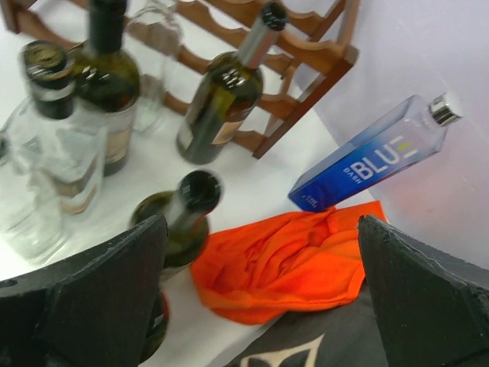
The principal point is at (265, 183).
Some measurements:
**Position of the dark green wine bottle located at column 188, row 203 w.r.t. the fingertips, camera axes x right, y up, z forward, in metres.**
(-0.049, 0.004, 0.070)

